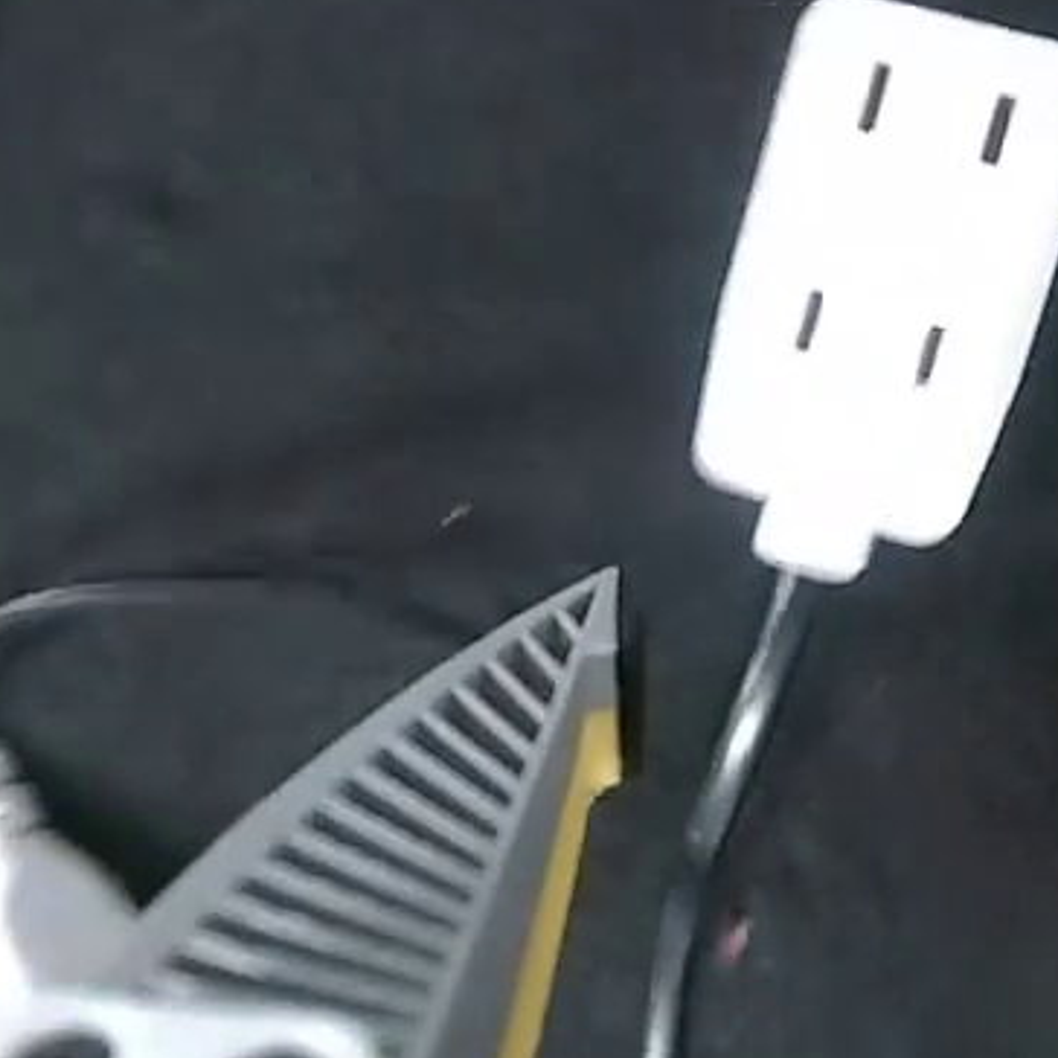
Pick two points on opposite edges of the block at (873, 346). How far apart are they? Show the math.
Actual size ≈ 5.6 cm
Edges: (811, 573), (964, 18)
Apparent size = √((964 - 811)² + (573 - 18)²) = 576 px
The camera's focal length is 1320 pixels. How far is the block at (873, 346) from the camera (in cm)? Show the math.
Distance = focal length × actual size / apparent size = 1320 × 5.6 / 576 = 12.8 cm
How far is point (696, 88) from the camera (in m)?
0.152
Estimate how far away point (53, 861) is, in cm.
17.1
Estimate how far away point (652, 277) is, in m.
0.155
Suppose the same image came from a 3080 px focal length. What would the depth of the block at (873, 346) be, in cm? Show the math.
Distance = focal length × actual size / apparent size = 3080 × 5.6 / 576 = 29.9 cm
